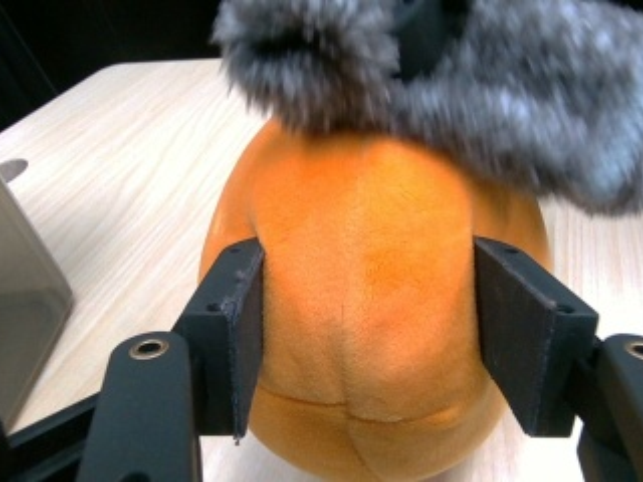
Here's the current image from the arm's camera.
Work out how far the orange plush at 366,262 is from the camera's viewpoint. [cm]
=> roughly 8.0 cm
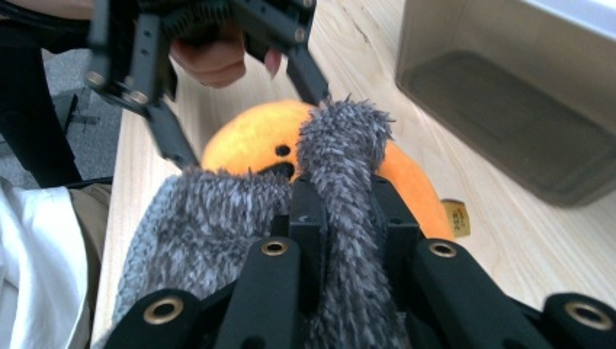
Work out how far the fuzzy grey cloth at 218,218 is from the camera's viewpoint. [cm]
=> roughly 9.1 cm
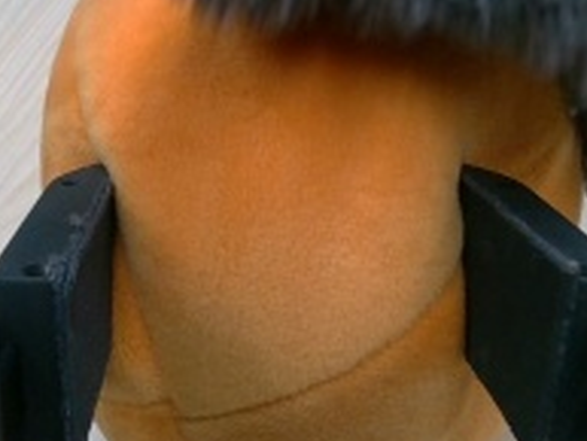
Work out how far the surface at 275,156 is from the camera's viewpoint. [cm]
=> roughly 8.2 cm
